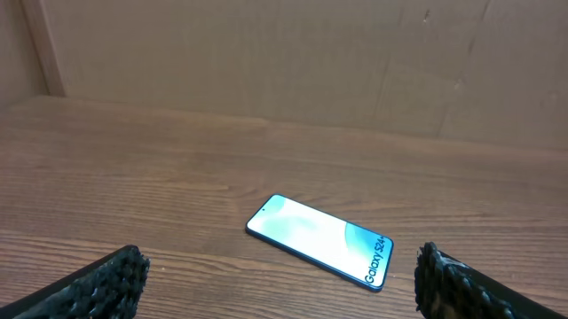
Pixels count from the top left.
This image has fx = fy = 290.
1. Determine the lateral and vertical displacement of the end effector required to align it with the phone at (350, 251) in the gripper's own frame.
Right by 7.1 centimetres and down by 15.4 centimetres.
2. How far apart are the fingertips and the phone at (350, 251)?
Approx. 23.7 centimetres.
